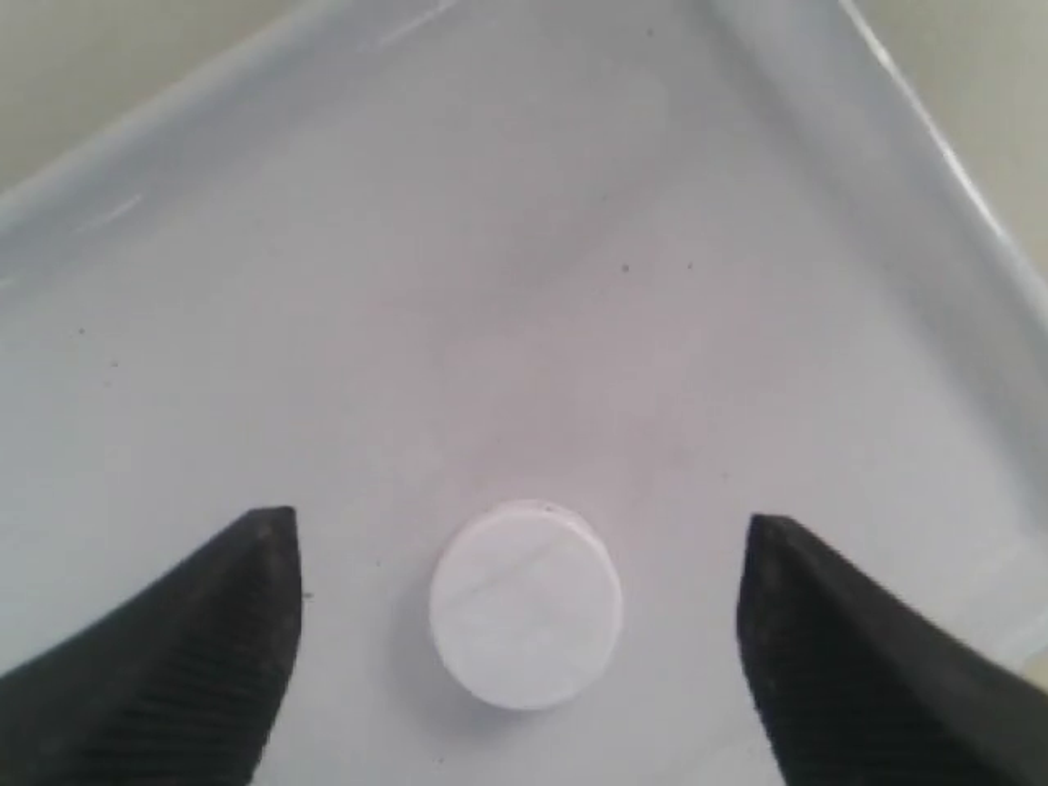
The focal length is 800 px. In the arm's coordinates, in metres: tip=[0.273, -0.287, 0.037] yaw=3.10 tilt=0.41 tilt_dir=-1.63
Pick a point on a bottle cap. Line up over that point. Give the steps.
Bottle cap: pixel (526, 603)
Going straight down, the gripper lands at: (527, 524)
Gap right in the image ≈ 0.000 m
Gap up in the image ≈ -0.016 m
Image right, in the arm's axes = (cos(yaw), sin(yaw)) = (cos(3.10), sin(3.10)) = (-0.999, 0.042)
Image up, in the arm's axes = (-sin(yaw), cos(yaw)) = (-0.042, -0.999)
Move = gap right × image right + gap up × image up = 0.000 × (-0.999, 0.042) + (-0.016) × (-0.042, -0.999) = (0.001, 0.016) m
New position = tip + move = (0.273, -0.287) + (0.001, 0.016) = (0.274, -0.271) m
Length of the move = √(0.001² + 0.016²) = 0.016 m
Already lined up (within 0.02 m)? 0.016 < 0.02, so yes
